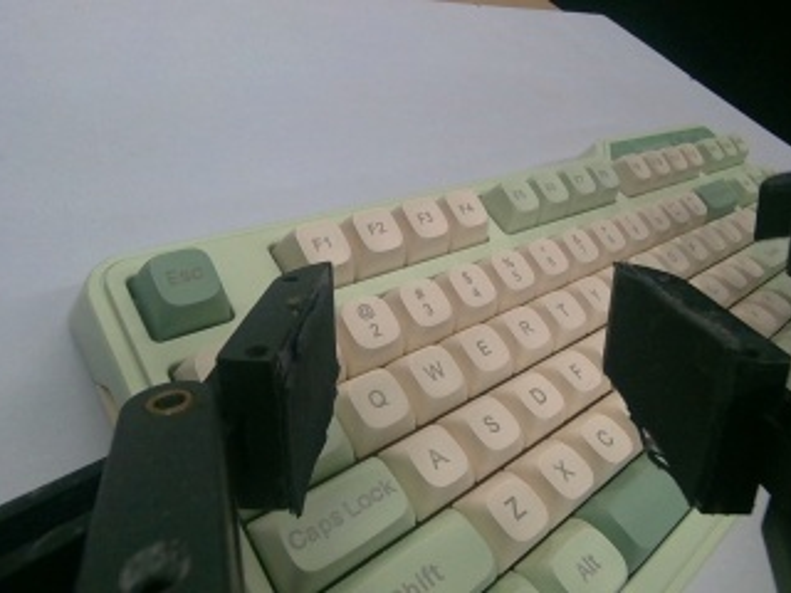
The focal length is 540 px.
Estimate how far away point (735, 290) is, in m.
0.22
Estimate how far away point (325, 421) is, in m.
0.10
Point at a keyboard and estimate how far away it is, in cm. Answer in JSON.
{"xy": [488, 487], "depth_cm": 12.5}
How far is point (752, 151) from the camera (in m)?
0.44
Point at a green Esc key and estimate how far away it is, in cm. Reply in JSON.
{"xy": [176, 287], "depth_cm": 12.3}
